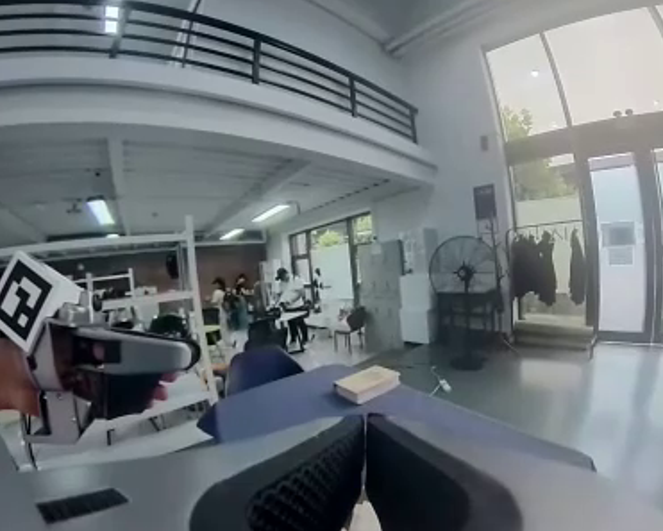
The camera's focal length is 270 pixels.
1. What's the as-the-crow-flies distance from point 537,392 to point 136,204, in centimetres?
579.0 cm
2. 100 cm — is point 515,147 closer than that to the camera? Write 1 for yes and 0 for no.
0
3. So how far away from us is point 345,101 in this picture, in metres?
Looks like 3.083 m.
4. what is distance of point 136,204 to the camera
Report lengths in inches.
Somewhere near 155.2 in.
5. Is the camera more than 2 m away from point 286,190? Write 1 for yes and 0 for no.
1
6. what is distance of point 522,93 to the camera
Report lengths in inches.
It's about 110.4 in away.
